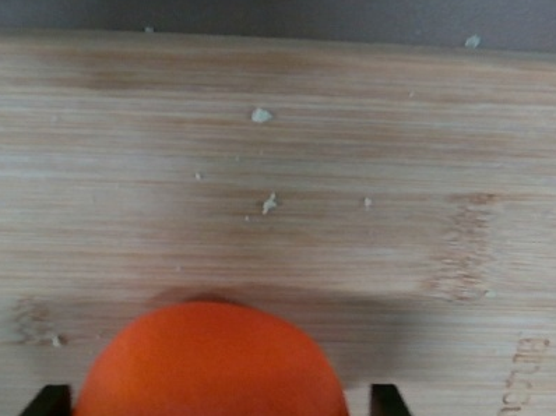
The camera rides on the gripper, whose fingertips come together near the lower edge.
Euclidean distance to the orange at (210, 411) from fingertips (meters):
0.048
